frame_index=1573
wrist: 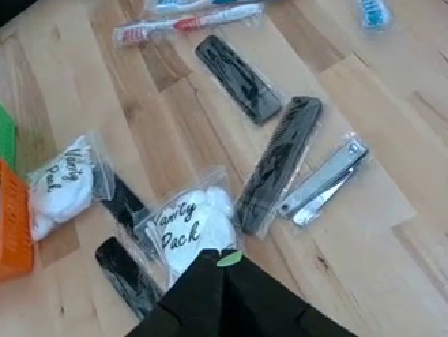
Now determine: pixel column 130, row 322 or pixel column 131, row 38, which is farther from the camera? Pixel column 131, row 38.
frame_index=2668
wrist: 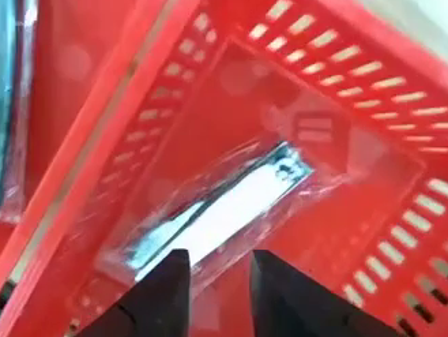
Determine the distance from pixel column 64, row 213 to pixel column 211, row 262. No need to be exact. 75 mm.
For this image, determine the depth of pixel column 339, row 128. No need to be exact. 165 mm.
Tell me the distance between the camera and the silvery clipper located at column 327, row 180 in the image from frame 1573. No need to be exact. 353 mm.
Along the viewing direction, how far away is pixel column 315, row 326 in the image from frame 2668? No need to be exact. 69 mm.
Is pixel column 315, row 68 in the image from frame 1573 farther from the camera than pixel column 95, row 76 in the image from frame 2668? Yes.
